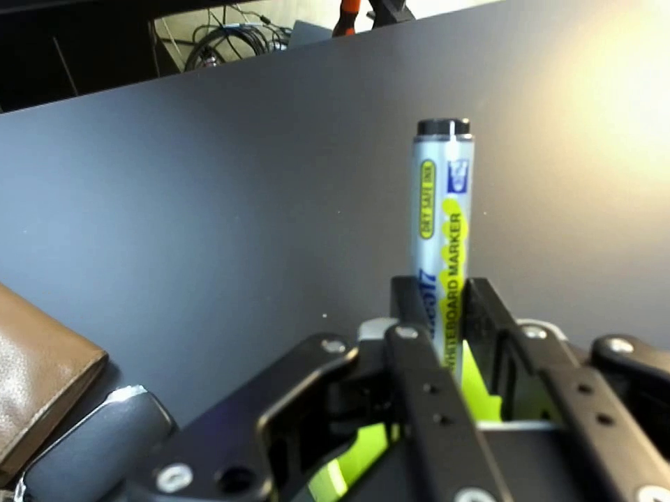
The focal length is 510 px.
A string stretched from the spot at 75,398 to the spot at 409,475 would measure 0.239 m.
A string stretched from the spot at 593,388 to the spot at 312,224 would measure 0.260 m.
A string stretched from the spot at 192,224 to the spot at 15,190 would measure 0.106 m.
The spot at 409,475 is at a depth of 0.083 m.
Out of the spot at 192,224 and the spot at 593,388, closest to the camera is the spot at 593,388.
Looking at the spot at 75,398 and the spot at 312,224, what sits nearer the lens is the spot at 75,398.
